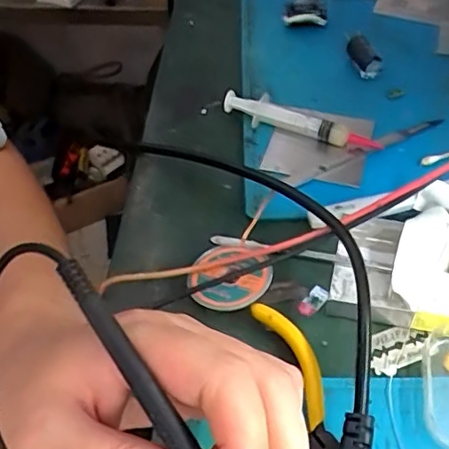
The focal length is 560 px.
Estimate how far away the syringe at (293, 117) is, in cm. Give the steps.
Opposite edges: (224, 98), (381, 148)
True size: about 11.3 cm
Apparent size = sqrt((381 - 224)^2 + (148 - 98)^2) = 165 px
Depth = focal length * true size / apparent size = 560 * 11.3 / 165 = 38.4 cm
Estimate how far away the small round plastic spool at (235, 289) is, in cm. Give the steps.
Opposite edges: (188, 278), (272, 278)
True size: about 4.6 cm
Apparent size = 272 - 188 = 84 px
Depth = focal length * true size / apparent size = 560 * 4.6 / 84 = 30.7 cm
